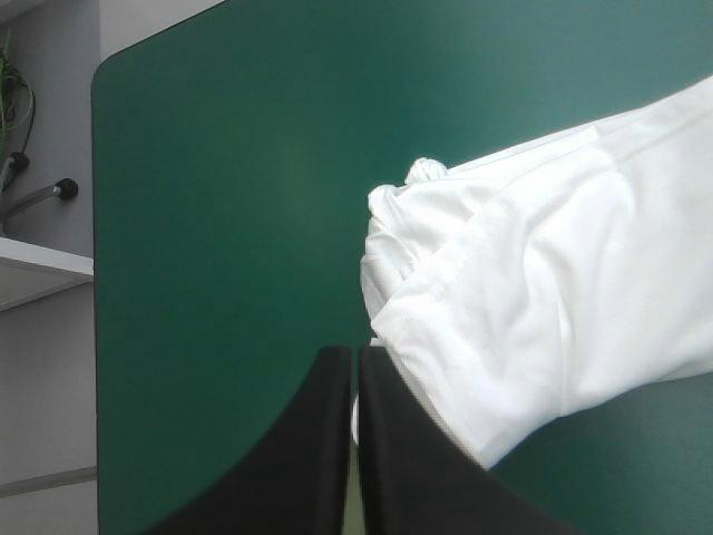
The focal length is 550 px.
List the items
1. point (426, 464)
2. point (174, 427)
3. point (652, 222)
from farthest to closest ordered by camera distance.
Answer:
point (174, 427)
point (652, 222)
point (426, 464)

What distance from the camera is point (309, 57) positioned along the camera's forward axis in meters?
0.487

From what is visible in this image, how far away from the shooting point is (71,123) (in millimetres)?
1886

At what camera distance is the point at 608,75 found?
1.256 ft

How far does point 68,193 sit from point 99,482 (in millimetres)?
1500

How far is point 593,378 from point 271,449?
0.907 ft

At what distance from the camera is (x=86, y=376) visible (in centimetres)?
153.2

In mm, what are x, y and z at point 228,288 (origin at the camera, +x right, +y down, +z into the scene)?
(-104, 41, 467)

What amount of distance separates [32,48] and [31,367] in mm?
1200

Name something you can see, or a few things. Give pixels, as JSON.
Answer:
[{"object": "T-shirt", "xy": [557, 290]}]

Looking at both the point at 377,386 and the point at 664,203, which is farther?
the point at 664,203

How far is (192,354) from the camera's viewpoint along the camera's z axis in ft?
1.530

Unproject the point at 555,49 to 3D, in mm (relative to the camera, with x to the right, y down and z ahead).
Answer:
(147, -138, 401)

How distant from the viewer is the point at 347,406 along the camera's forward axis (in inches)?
3.92

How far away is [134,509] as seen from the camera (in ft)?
1.494

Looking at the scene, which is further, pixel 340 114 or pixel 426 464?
pixel 340 114

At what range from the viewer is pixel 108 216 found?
1.779 ft

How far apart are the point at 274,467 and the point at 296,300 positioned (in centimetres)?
36.8
